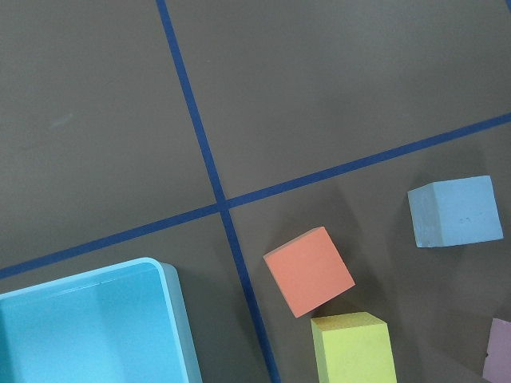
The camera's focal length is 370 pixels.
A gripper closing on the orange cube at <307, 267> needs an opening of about six centimetres.
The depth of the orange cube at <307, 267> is thirty-four centimetres.
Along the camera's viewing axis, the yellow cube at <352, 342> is thirty-three centimetres out.
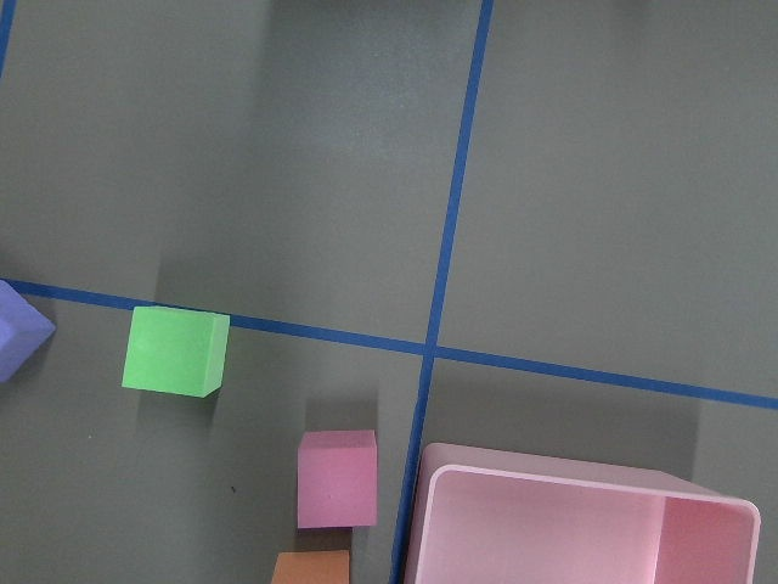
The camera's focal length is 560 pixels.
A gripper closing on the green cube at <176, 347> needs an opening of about seven centimetres.
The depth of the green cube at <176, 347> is forty-two centimetres.
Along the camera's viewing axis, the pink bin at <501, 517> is forty-nine centimetres out.
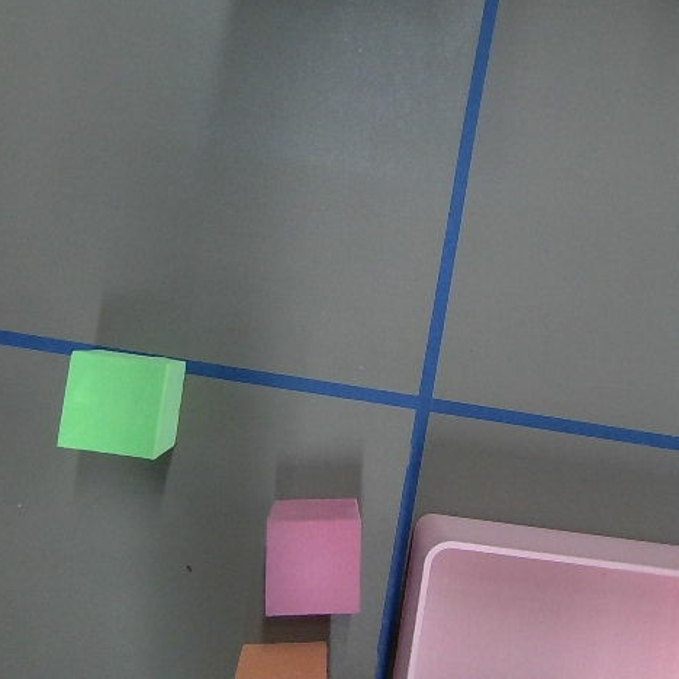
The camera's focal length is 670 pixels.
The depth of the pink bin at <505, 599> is forty-nine centimetres.
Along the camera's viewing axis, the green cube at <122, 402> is forty-two centimetres out.
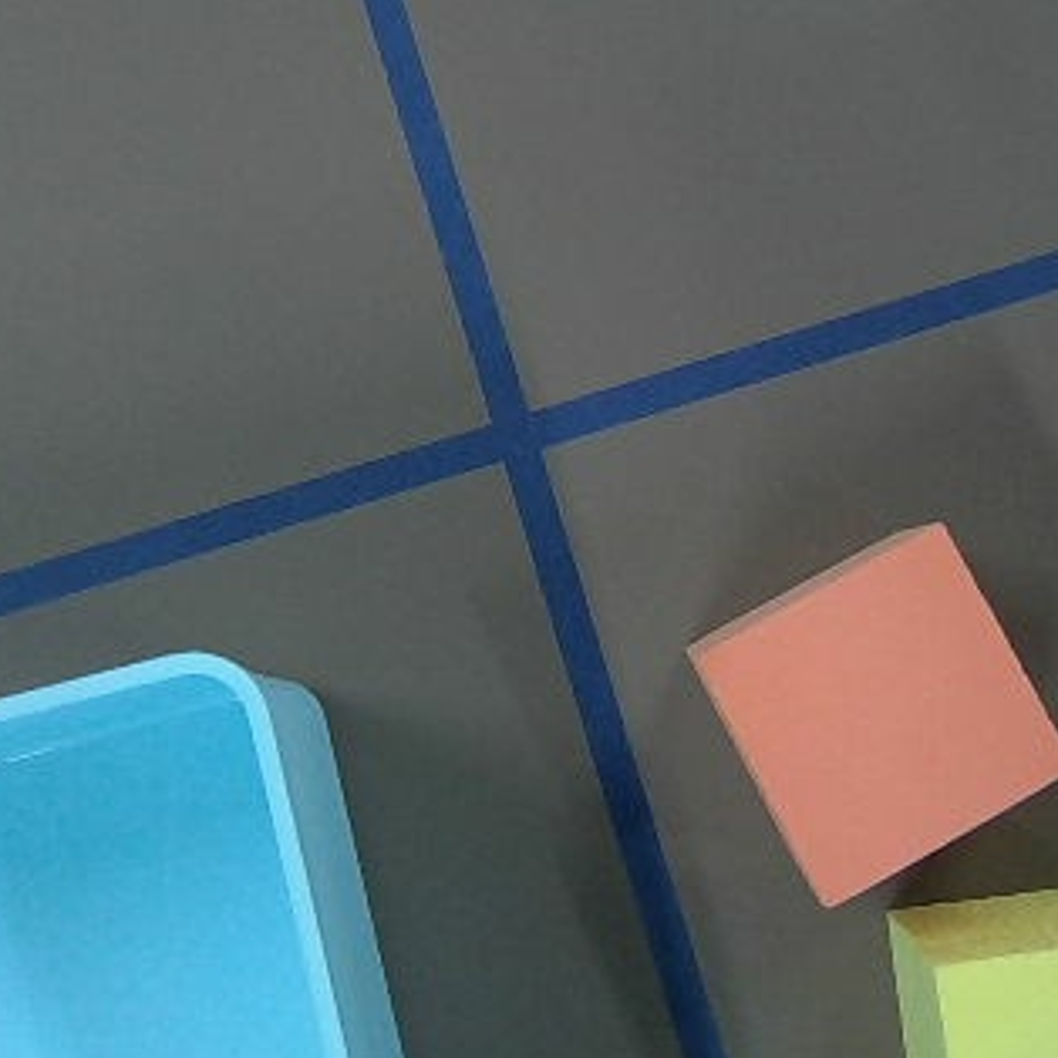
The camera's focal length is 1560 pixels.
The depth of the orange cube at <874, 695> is thirty-four centimetres.
